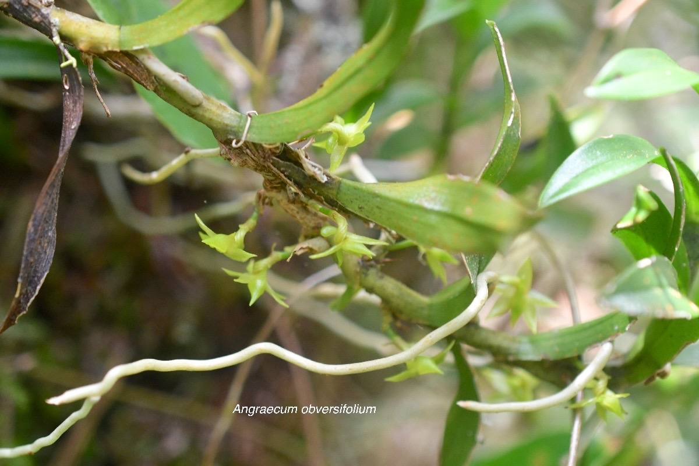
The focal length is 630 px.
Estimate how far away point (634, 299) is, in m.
0.116
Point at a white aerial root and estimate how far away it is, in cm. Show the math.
Pixel: (281, 356)
Edge pixels: (46, 401), (483, 303)
Span in the image = sqrt((483 - 46)^2 + (401 - 303)^2) = 448 px
Physical span ≈ 10.7 cm
Distance = focal length * physical span / span in the image = 630 * 10.7 / 448 = 15.0 cm
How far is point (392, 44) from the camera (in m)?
0.120
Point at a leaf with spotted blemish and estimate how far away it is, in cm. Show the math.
Pixel: (440, 211)
Edge pixels: (335, 196), (532, 223)
Span in the image = sqrt((532 - 335)^2 + (223 - 196)^2) = 199 px
Physical span ≈ 3.8 cm
Distance = focal length * physical span / span in the image = 630 * 3.8 / 199 = 12.0 cm
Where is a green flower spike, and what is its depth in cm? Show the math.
Pixel: (345, 240)
Edge pixels: (320, 234), (387, 244)
Span in the image = sqrt((387 - 320)^2 + (244 - 234)^2) = 68 px
Physical span ≈ 1.5 cm
Distance = focal length * physical span / span in the image = 630 * 1.5 / 68 = 13.9 cm
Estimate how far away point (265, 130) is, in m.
0.134
